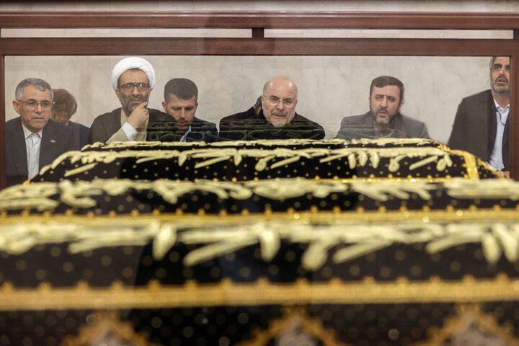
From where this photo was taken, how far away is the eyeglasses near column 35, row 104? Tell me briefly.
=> Close to 11.7 feet.
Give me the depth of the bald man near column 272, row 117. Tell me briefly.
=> 11.9 feet from the camera.
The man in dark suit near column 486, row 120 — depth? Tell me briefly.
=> Depth: 12.0 feet.
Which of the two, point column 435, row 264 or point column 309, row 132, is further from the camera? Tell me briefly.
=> Point column 309, row 132 sits farther back.
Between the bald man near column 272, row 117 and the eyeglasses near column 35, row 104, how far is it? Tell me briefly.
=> 3.4 feet
